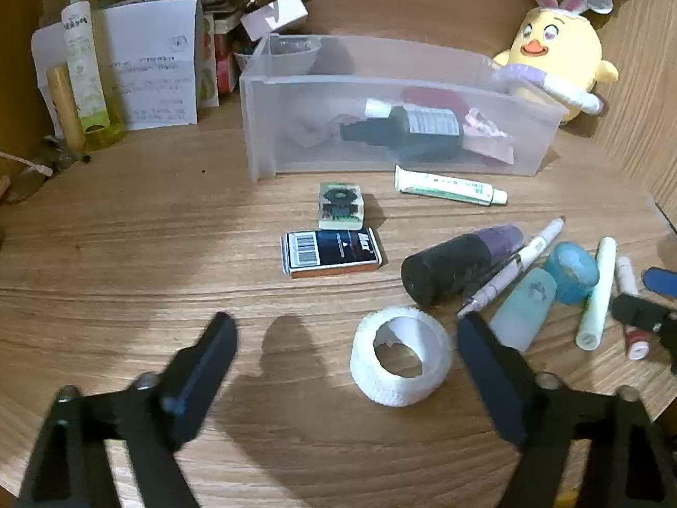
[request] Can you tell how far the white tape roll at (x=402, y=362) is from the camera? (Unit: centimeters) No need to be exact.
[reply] 13 cm
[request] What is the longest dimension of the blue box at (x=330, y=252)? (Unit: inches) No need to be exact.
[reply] 2 in
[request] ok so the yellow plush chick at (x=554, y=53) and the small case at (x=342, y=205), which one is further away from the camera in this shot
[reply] the yellow plush chick
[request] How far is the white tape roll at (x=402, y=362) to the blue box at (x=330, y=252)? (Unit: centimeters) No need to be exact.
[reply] 7 cm
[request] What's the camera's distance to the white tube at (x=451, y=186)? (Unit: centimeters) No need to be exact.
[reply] 21 cm
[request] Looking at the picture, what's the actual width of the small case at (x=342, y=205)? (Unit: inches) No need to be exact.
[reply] 1 in
